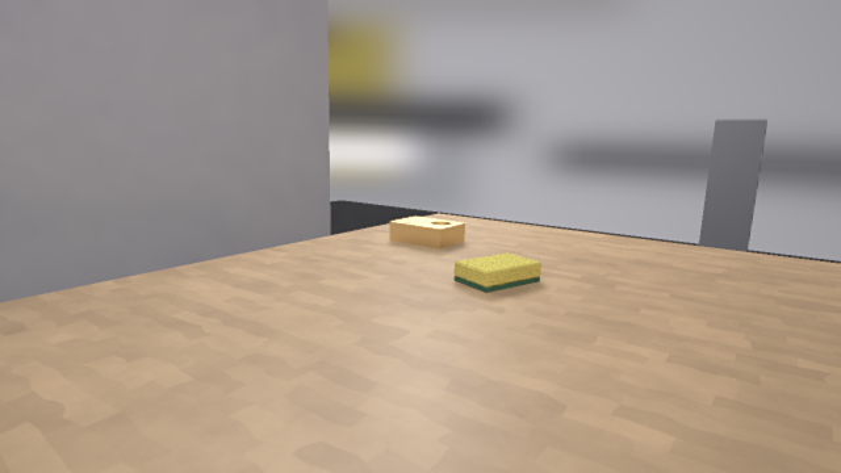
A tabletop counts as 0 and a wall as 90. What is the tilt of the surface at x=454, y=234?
89 degrees.

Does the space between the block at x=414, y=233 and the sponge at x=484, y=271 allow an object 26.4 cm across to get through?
No.

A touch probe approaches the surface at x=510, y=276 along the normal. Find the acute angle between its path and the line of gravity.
90 degrees.

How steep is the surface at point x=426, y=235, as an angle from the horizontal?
90 degrees.

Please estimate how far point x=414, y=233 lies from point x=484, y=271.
25.8 cm.

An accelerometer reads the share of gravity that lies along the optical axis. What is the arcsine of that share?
11 degrees.

